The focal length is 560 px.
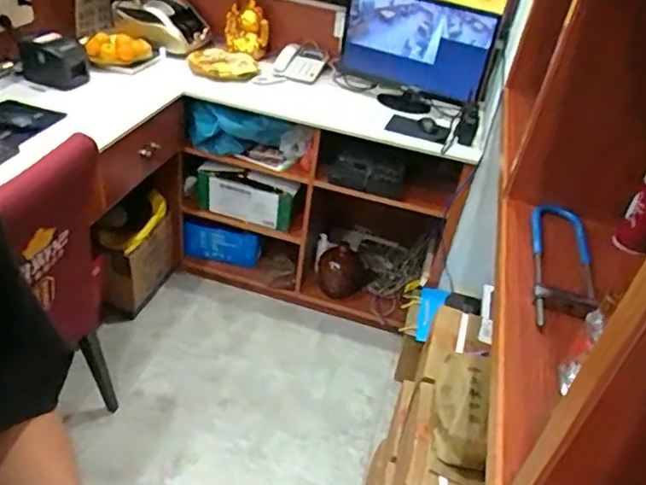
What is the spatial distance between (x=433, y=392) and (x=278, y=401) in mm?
955

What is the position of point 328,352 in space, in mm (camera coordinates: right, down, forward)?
(22, 412, 2095)

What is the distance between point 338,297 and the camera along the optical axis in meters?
2.178

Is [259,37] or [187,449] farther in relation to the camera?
[259,37]

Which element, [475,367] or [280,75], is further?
[280,75]

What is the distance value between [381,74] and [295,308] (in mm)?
951

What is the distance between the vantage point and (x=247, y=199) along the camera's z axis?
2.072 meters

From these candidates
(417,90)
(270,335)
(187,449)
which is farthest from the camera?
(270,335)

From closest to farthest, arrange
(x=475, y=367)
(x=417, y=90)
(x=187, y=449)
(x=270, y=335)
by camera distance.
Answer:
(x=475, y=367)
(x=187, y=449)
(x=417, y=90)
(x=270, y=335)

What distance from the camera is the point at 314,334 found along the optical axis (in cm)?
212.8

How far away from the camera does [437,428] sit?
37.83 inches

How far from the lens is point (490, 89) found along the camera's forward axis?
1755mm

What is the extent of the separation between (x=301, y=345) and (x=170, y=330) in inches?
18.92

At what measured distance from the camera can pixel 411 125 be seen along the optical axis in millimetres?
1835

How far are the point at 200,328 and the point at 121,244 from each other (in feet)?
1.356

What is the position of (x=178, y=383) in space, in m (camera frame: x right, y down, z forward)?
(-0.479, 0.469, 1.855)

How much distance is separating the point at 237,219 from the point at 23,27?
36.23 inches

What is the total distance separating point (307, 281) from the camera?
2.200 metres

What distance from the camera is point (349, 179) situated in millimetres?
1875

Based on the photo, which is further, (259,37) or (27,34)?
(259,37)

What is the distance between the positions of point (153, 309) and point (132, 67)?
0.865 meters

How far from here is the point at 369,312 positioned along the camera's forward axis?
7.038 feet

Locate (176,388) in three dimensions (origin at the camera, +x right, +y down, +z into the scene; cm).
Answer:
(-48.5, 48.3, 184.4)
